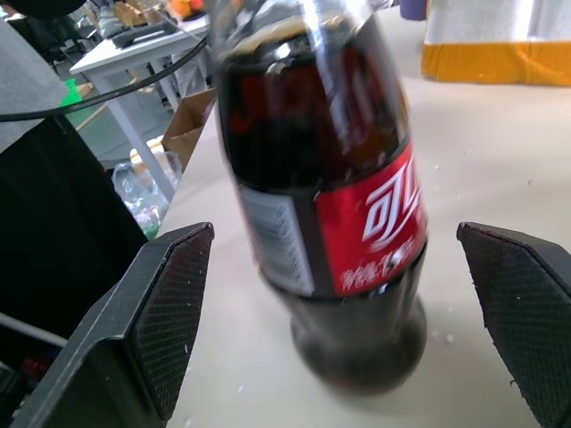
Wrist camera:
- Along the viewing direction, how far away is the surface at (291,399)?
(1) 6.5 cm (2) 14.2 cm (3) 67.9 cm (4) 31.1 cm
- 2
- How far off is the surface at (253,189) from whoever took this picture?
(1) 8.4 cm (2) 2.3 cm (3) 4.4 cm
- 1
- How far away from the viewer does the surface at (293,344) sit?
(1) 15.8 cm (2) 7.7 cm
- 1
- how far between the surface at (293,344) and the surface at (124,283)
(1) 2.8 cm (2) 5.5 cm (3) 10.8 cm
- 3
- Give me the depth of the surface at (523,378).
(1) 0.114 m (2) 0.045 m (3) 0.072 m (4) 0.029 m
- 3
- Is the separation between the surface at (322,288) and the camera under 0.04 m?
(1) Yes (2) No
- 2
